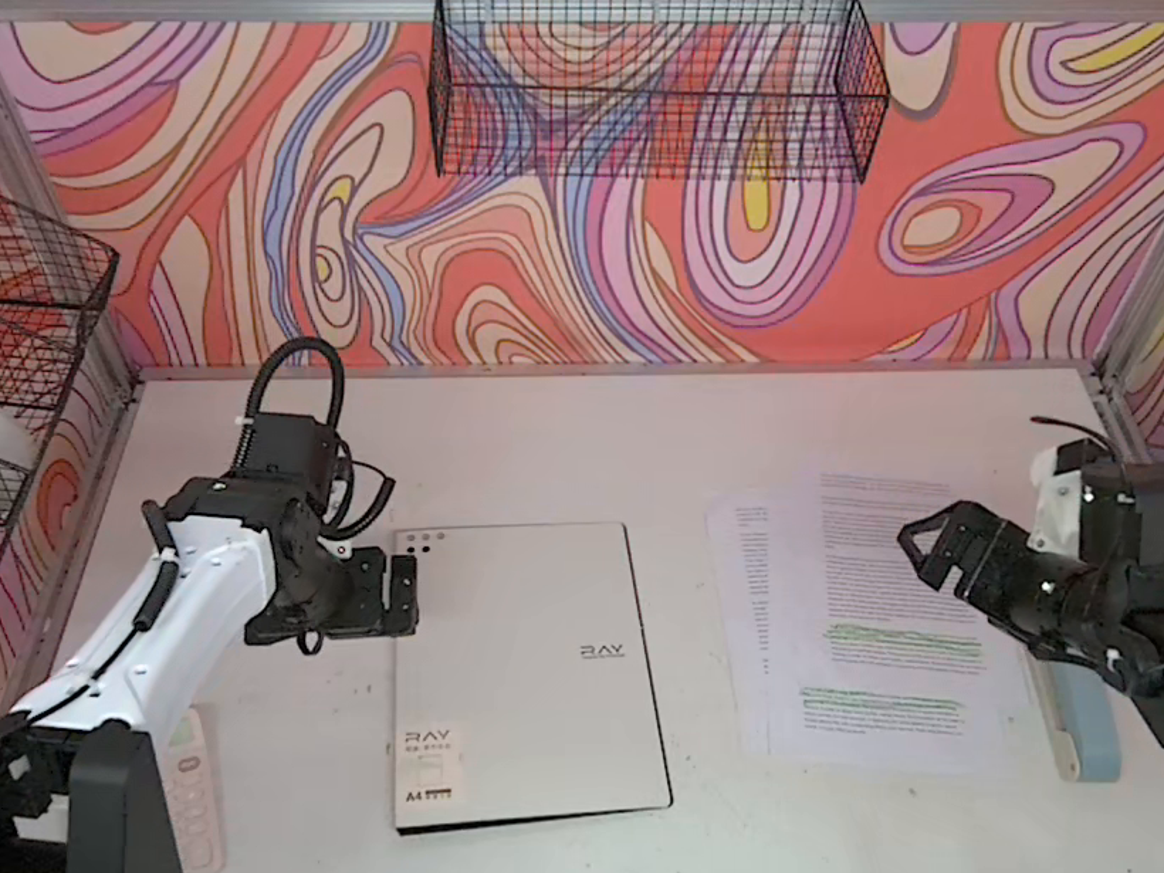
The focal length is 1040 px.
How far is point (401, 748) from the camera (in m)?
0.913
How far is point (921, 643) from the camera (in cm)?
100.6
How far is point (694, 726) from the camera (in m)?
0.947
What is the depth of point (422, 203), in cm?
111.3
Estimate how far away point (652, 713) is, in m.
0.949
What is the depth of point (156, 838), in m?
0.476
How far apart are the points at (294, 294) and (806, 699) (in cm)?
71.7
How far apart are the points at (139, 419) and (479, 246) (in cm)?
44.0
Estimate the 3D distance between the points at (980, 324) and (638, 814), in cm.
73.6
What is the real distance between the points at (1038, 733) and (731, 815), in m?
0.297
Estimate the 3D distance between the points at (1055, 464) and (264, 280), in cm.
84.5
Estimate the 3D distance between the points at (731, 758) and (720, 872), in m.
0.102
